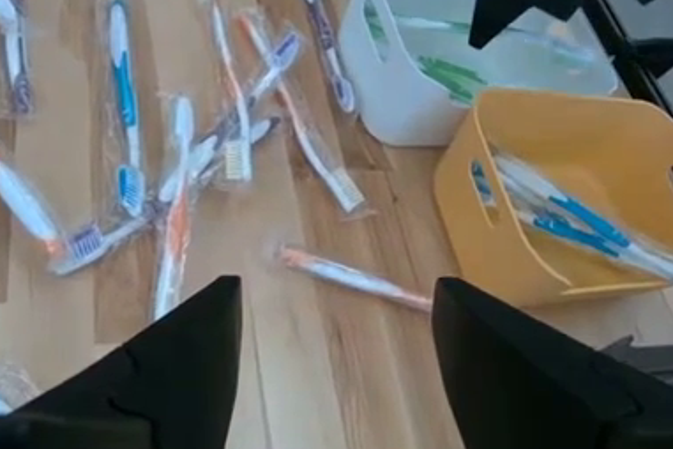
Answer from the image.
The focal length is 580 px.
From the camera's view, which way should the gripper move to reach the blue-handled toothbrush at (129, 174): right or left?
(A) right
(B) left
B
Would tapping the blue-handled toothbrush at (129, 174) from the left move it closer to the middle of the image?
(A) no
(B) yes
B
